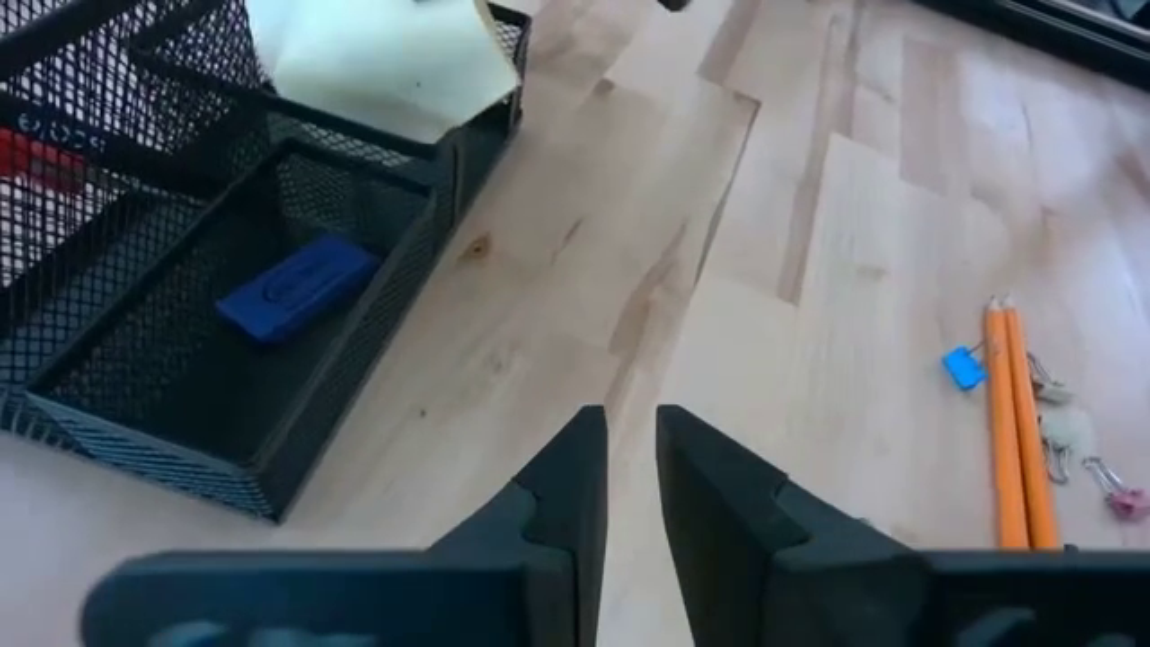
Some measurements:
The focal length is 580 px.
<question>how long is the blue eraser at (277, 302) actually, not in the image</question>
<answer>0.046 m.</answer>
